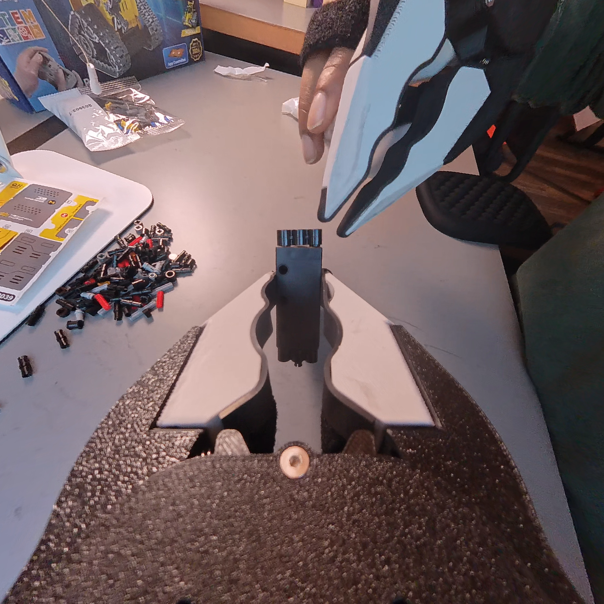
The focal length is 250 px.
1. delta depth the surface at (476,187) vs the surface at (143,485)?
Around 31.0cm
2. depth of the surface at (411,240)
Around 31.3cm
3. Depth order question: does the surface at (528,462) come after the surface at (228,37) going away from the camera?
Nope
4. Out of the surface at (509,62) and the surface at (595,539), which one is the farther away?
The surface at (595,539)
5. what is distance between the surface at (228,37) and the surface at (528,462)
Around 78.5cm
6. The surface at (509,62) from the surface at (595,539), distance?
Around 29.8cm
